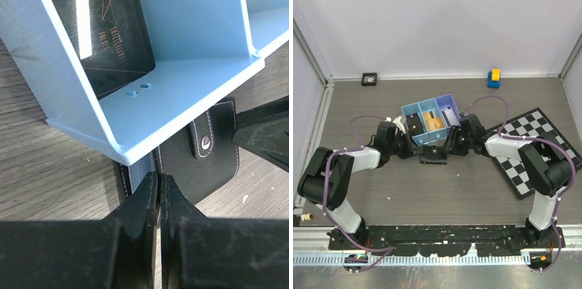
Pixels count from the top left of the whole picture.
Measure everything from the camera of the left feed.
Input: Distance from the jaw tips to the dark card at 117,54 along the approach axis?
Output: 35 millimeters
Input: Left of the end effector or right of it, where's the dark card at 117,54?
Output: Left
